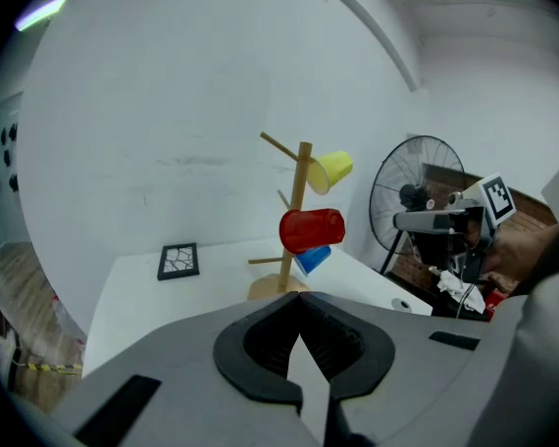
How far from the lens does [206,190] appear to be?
1.479 feet

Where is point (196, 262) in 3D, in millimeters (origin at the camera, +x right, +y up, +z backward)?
(-245, -114, -408)

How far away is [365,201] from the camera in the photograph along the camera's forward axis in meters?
0.936

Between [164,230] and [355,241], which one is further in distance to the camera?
[355,241]

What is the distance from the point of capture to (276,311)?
0.262 ft

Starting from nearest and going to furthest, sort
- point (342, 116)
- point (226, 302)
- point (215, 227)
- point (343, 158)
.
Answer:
point (343, 158) < point (226, 302) < point (215, 227) < point (342, 116)

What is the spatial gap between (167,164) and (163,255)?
273 millimetres

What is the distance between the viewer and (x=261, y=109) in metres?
0.423

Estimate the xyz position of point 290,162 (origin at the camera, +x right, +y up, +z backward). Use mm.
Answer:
(42, 241, -554)

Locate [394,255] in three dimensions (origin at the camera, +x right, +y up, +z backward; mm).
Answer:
(1407, -403, -1494)

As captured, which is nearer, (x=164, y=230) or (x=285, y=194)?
(x=164, y=230)

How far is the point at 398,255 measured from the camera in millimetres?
1494

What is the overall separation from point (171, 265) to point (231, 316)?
0.422m

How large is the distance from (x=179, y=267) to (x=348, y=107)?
37.55 inches

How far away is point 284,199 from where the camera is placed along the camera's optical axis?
0.297 meters

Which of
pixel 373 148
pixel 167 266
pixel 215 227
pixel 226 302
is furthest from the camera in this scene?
pixel 373 148

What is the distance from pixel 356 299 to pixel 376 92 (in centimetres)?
111.8

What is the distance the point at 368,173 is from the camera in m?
0.836

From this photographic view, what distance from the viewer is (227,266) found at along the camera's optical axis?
0.435m

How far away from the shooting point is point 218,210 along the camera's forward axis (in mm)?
492

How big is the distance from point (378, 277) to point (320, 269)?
21.5cm

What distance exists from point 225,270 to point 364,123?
3.203ft

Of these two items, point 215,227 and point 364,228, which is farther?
point 364,228
